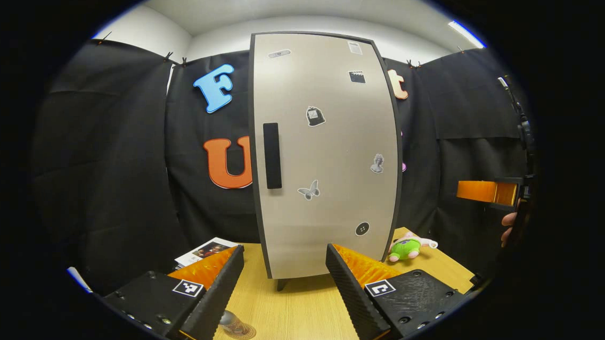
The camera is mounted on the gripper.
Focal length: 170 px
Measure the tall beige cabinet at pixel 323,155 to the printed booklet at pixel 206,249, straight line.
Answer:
Approximately 0.62 metres.
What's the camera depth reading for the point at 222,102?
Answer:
The depth is 0.81 metres.
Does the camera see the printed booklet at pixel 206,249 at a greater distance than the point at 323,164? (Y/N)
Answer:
Y
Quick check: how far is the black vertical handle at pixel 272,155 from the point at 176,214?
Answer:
Around 0.83 metres.
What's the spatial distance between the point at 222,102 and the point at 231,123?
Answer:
About 0.16 metres apart.
